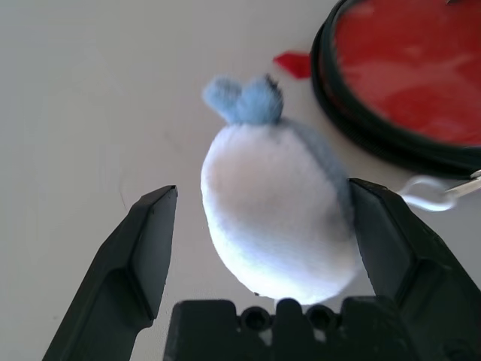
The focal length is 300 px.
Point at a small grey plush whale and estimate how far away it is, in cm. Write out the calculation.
Location: (276, 195)
Opposite edges: (203, 199), (347, 179)
Size in pixels = sqrt((347 - 203)^2 + (199 - 179)^2) = 145 px
Physical size: about 6.3 cm
Distance from the camera = focal length * physical size / size in pixels = 300 * 6.3 / 145 = 13.0 cm
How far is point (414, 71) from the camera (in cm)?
22.7
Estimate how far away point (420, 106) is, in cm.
21.4
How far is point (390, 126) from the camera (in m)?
0.198
